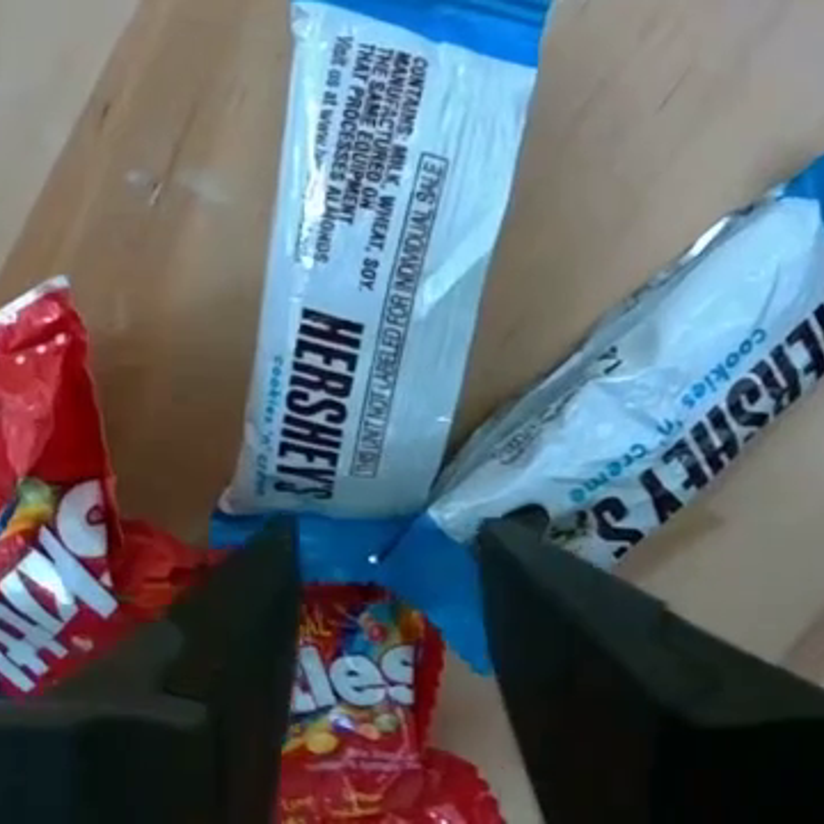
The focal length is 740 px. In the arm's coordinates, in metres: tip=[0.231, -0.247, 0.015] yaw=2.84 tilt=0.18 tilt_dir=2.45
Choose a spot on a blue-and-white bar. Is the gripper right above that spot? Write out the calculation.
Blue-and-white bar: pixel (374, 273)
Where the gripper would land: (389, 541)
Error right in the image ≈ -0.002 m
Error up in the image ≈ 0.041 m
Image right, in the arm's axes = (cos(yaw), sin(yaw)) = (cos(2.84), sin(2.84)) = (-0.955, 0.297)
Image up, in the arm's axes = (-sin(yaw), cos(yaw)) = (-0.297, -0.955)
Move = error right · image right + error up · image up = -0.002 · (-0.955, 0.297) + 0.041 · (-0.297, -0.955) = (-0.010, -0.040) m
Goal = tip + move = (0.231, -0.247) + (-0.010, -0.040) = (0.221, -0.287) m
Length of the move = √((-0.010)² + (-0.040)²) = 0.041 m
Lined up (within 0.02 m)? 0.041 ≥ 0.02, so no
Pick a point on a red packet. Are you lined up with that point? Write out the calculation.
Red packet: pixel (353, 685)
Where the gripper would land: (389, 541)
Error right in the image ≈ -0.004 m
Error up in the image ≈ -0.030 m
Image right, in the arm's axes = (cos(yaw), sin(yaw)) = (cos(2.84), sin(2.84)) = (-0.955, 0.297)
Image up, in the arm's axes = (-sin(yaw), cos(yaw)) = (-0.297, -0.955)
Move = error right · image right + error up · image up = -0.004 · (-0.955, 0.297) + (-0.030) · (-0.297, -0.955) = (0.013, 0.027) m
Goal = tip + move = (0.231, -0.247) + (0.013, 0.027) = (0.244, -0.220) m
Length of the move = √(0.013² + 0.027²) = 0.030 m
Lined up (within 0.02 m)? 0.030 ≥ 0.02, so no
